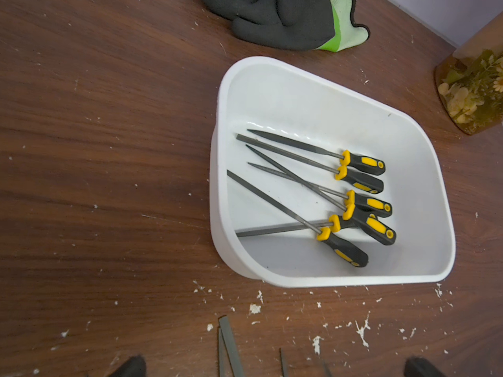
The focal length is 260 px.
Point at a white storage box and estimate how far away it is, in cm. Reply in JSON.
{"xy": [276, 98], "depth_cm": 23.5}
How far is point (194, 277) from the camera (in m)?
0.20
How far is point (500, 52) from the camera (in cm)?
40.5
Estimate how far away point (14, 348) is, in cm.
14.8
